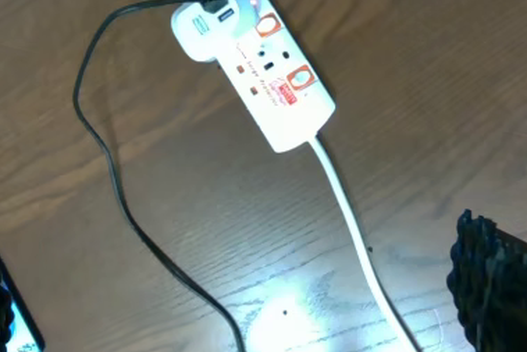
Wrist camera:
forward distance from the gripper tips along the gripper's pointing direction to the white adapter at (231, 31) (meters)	0.285
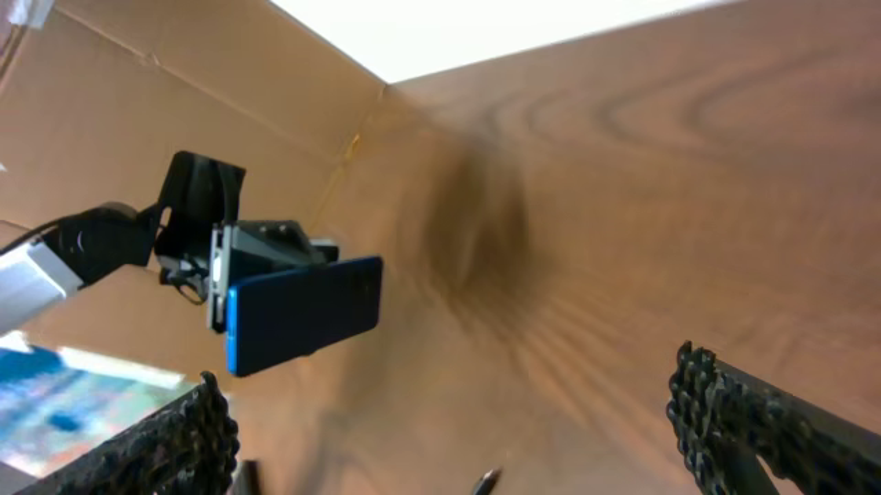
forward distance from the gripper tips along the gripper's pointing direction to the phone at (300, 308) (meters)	0.227
